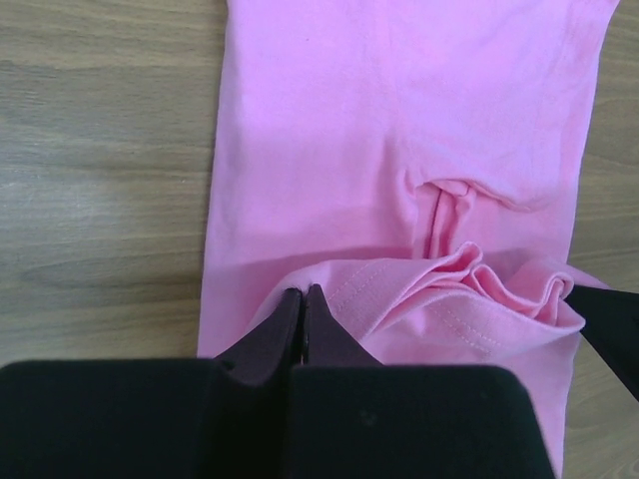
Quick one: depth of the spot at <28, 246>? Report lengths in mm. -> Roughly 150 millimeters.
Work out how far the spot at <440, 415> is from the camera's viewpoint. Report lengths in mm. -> About 30 millimeters.
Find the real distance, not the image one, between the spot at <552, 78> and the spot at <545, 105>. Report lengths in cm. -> Just about 1.7 centimeters.
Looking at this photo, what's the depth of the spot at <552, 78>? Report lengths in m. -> Estimated at 0.232 meters.
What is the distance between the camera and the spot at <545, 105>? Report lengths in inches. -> About 9.1 inches.
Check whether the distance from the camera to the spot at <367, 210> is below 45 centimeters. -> Yes.
